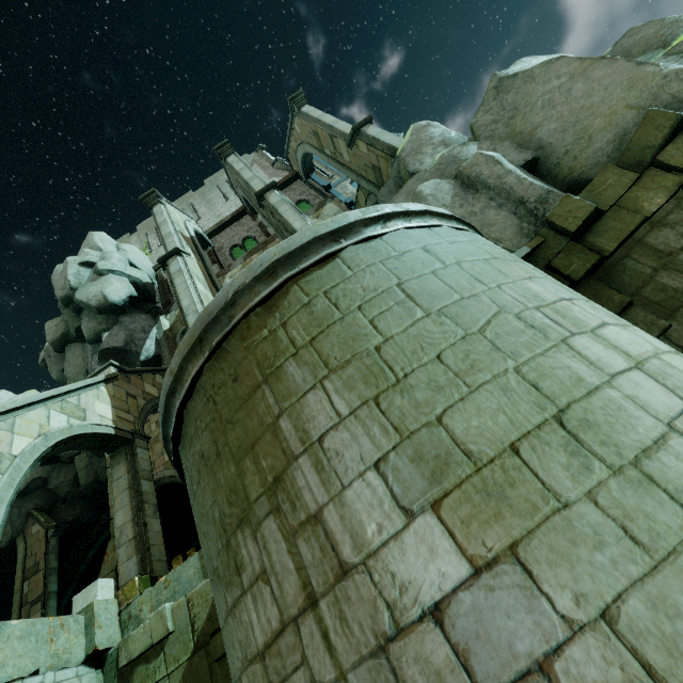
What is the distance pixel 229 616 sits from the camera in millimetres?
2721

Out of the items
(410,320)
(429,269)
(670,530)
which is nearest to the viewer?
(670,530)

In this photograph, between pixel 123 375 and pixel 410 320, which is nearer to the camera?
pixel 410 320

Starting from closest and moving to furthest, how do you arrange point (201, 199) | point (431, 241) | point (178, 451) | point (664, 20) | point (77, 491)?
point (431, 241) → point (178, 451) → point (664, 20) → point (77, 491) → point (201, 199)

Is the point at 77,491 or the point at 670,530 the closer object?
the point at 670,530

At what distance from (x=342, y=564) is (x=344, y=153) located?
16.1 m

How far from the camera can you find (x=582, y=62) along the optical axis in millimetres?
6855

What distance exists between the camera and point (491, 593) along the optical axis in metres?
1.66

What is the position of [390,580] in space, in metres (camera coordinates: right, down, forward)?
(0.26, 1.30, 1.86)

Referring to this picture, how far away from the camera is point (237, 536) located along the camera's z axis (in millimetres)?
2674

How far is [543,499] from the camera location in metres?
1.80

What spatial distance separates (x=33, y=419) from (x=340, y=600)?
9277 millimetres

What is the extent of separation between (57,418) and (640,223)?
1272 centimetres

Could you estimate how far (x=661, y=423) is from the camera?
6.59 feet

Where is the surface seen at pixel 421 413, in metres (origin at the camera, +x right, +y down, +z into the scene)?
(0.52, 0.47, 2.25)

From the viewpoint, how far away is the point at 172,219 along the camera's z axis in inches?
606

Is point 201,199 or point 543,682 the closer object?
point 543,682

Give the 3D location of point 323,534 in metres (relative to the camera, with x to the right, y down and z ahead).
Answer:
(-0.11, 1.22, 2.16)

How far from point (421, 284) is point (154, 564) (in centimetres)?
951

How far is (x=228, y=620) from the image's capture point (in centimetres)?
275

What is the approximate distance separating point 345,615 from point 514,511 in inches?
43.9

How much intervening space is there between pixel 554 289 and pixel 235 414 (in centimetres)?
314

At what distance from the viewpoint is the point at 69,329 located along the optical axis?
1906 centimetres
